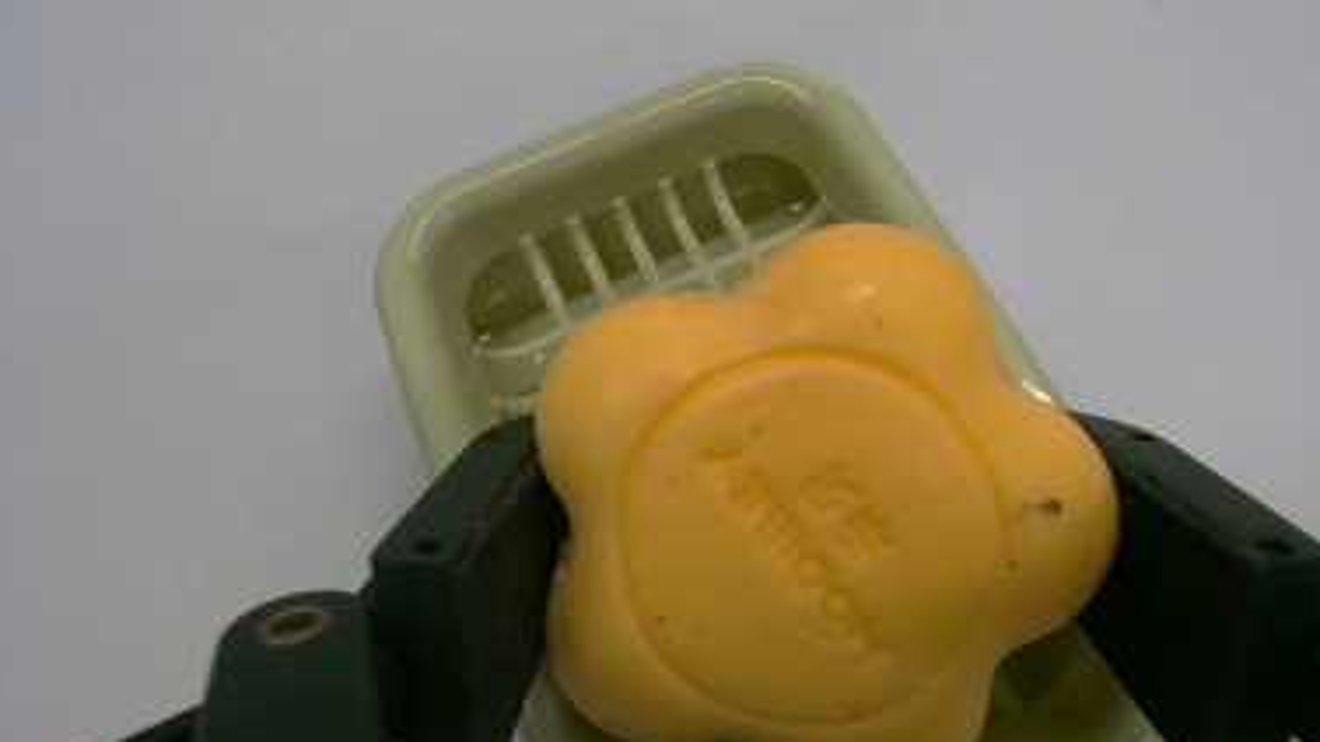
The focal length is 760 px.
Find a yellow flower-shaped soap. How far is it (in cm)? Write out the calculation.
Pixel: (838, 502)
Edges: (567, 694), (1006, 381)
Span in the image = sqrt((1006 - 567)^2 + (694 - 381)^2) = 539 px
Real span: about 5.3 cm
Distance from the camera = focal length * real span / span in the image = 760 * 5.3 / 539 = 7.5 cm
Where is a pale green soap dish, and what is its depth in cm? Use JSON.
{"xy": [649, 201], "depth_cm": 13.7}
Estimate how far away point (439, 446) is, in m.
0.110
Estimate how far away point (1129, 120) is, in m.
0.162
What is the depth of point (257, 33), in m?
0.180
